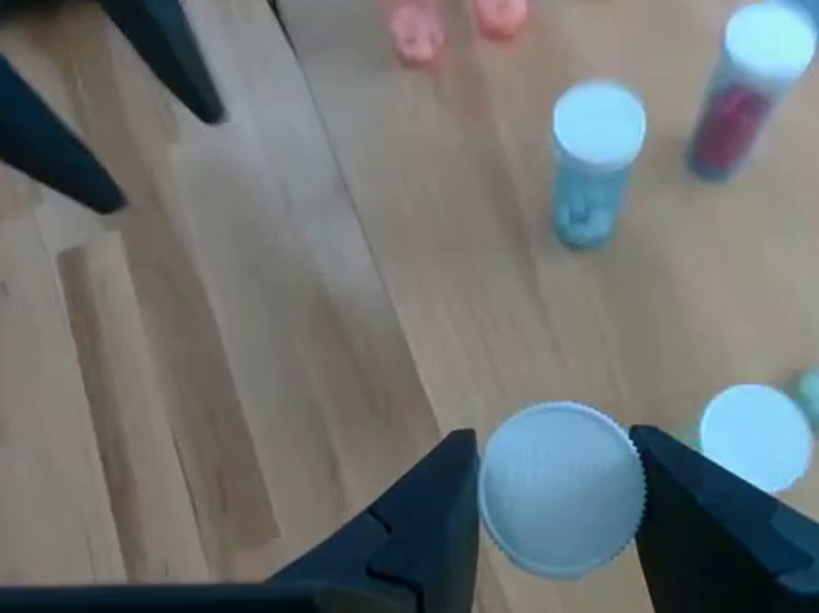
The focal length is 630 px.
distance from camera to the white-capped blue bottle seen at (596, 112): 18 cm
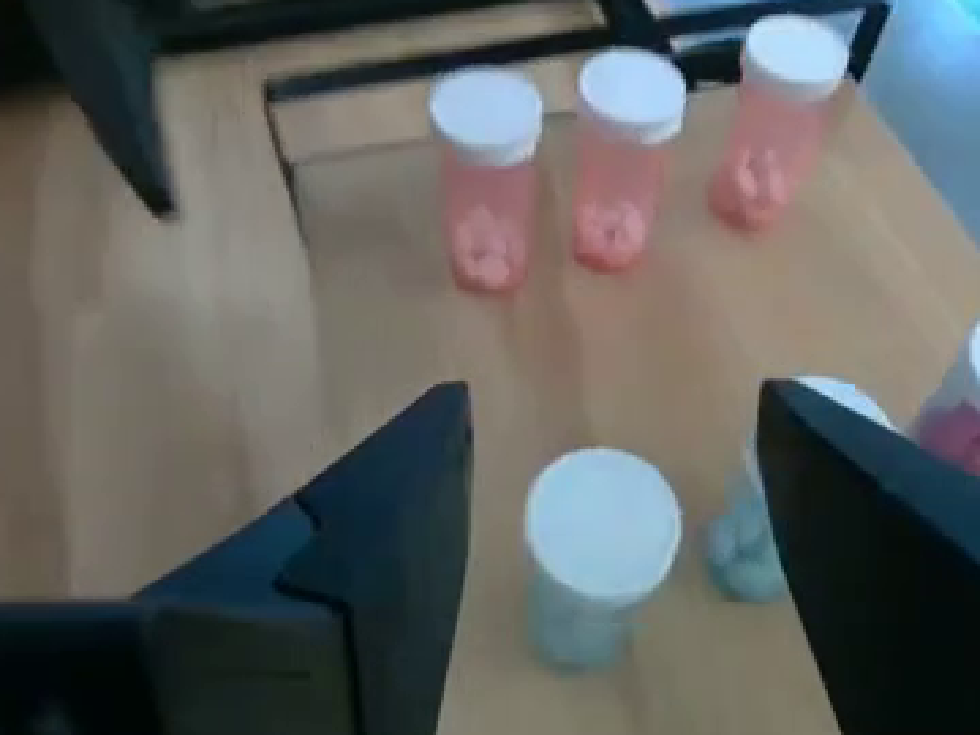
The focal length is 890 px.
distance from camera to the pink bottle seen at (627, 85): 22 cm
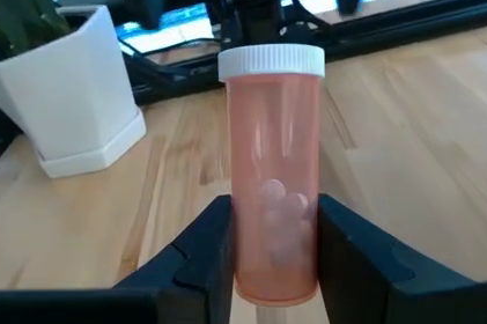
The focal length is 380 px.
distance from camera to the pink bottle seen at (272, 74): 9 cm
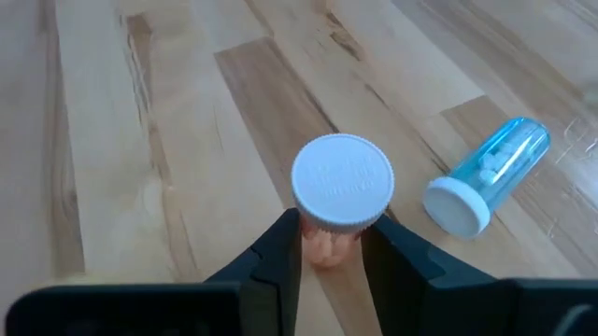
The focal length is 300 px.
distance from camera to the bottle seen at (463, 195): 12 cm
